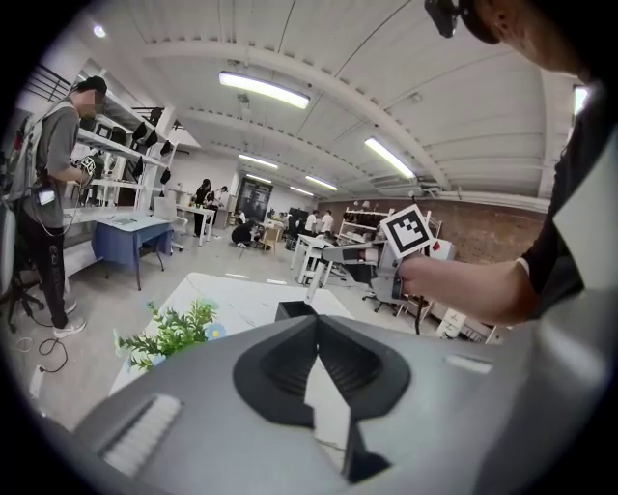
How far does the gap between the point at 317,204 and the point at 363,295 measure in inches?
157.25

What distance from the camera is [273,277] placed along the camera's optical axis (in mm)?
2482

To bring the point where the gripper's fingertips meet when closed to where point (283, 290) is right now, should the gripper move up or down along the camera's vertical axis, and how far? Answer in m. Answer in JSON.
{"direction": "down", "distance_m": 0.159}

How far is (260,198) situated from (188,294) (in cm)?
563.4

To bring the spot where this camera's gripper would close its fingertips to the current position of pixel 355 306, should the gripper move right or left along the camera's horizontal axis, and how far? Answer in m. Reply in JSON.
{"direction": "right", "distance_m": 0.731}

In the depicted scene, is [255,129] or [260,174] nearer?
[255,129]

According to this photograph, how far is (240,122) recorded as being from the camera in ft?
8.027

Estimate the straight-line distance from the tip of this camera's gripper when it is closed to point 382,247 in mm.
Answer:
171

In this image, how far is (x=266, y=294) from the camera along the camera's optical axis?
0.585 metres

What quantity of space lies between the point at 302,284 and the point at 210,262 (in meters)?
1.652

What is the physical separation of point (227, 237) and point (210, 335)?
15.002 feet

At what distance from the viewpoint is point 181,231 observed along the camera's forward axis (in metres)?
2.024

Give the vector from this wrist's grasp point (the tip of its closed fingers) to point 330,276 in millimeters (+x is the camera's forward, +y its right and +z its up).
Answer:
(3334, 460, -682)

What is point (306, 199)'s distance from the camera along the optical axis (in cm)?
558.0

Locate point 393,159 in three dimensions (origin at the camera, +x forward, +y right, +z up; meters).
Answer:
(2.013, 1.358, 1.432)

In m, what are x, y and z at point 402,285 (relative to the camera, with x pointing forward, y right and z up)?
(0.228, 0.160, -0.071)

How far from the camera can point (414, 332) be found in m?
1.777

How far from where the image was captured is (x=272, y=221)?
354.6cm

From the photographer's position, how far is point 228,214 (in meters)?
5.102

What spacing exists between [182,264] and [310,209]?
4648 mm

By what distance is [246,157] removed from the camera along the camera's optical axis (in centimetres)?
379.0

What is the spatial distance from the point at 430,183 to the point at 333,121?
2.425m

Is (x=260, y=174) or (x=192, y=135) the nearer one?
(x=192, y=135)

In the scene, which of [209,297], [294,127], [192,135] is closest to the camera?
[209,297]

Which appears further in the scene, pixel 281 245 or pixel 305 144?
pixel 281 245

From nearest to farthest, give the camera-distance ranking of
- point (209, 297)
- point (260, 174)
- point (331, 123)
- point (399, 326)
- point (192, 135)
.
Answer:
point (209, 297) < point (399, 326) < point (331, 123) < point (192, 135) < point (260, 174)

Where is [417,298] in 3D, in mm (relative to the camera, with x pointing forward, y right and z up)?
(2111, 1838, -913)
